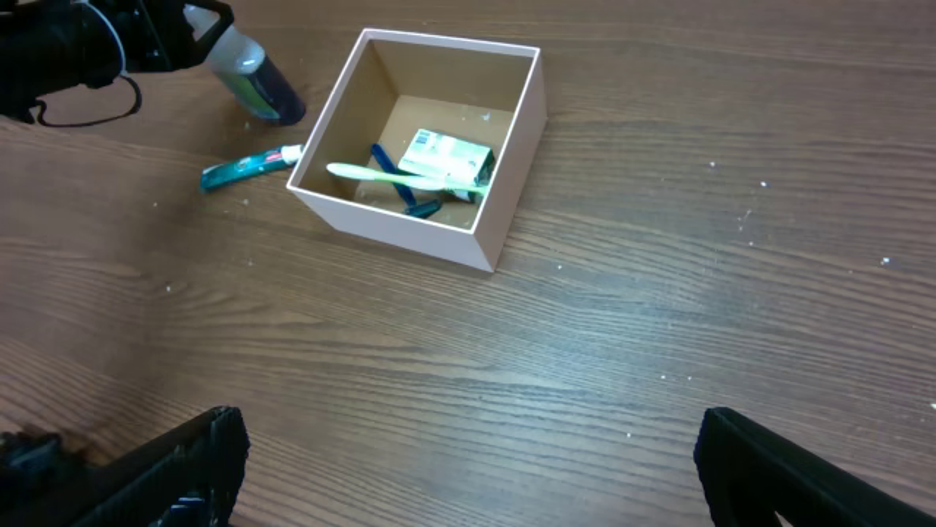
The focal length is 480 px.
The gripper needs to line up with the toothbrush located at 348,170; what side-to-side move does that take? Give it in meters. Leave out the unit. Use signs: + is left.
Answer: 0.117
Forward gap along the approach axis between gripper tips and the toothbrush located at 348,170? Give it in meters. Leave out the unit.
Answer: 0.394
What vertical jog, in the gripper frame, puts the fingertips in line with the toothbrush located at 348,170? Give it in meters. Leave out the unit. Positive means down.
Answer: 0.042
